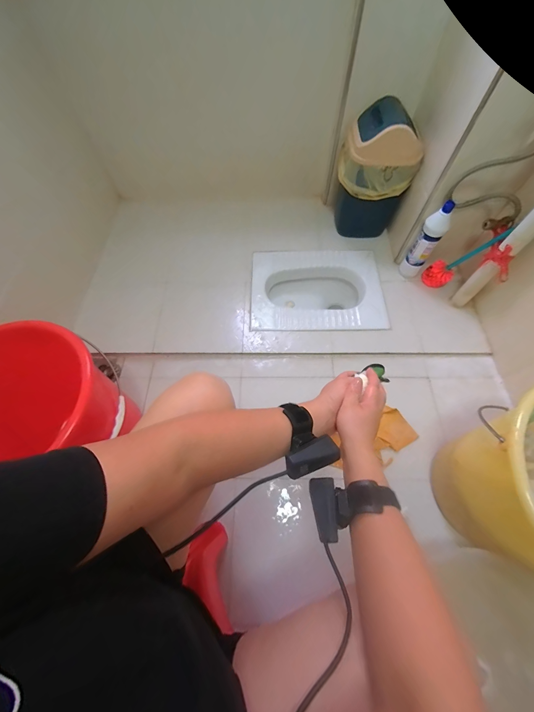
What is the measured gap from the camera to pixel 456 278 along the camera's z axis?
1.011m

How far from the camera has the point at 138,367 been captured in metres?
0.921

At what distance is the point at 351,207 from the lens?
1.034 meters

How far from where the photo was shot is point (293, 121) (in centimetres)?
79.6

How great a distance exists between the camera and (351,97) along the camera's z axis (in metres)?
0.885

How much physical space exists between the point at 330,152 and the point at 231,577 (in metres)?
1.415

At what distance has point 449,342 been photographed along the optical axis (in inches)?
35.58

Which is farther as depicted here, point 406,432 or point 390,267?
point 390,267

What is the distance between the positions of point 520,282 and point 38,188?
1.120 m

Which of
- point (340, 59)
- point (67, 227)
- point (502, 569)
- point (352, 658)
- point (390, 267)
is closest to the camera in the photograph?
point (352, 658)

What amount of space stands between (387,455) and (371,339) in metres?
0.370

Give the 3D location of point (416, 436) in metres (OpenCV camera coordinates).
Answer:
(0.435, 0.234, 0.783)

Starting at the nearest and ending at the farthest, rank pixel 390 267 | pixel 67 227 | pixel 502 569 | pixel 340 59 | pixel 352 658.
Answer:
pixel 352 658
pixel 67 227
pixel 502 569
pixel 340 59
pixel 390 267

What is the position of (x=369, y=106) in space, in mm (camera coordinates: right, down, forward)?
(336, -822, 887)

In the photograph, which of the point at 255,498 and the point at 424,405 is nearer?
the point at 255,498

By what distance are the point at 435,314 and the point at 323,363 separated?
0.448 metres

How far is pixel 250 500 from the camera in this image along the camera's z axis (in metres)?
0.740

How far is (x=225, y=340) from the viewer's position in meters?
1.045

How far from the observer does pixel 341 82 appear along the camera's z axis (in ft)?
2.761

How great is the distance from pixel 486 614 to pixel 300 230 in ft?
3.947

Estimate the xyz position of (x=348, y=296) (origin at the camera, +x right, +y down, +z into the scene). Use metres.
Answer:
(0.333, -0.243, 1.093)

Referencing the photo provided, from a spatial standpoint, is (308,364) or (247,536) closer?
(247,536)

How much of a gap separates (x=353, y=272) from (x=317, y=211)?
0.269 metres
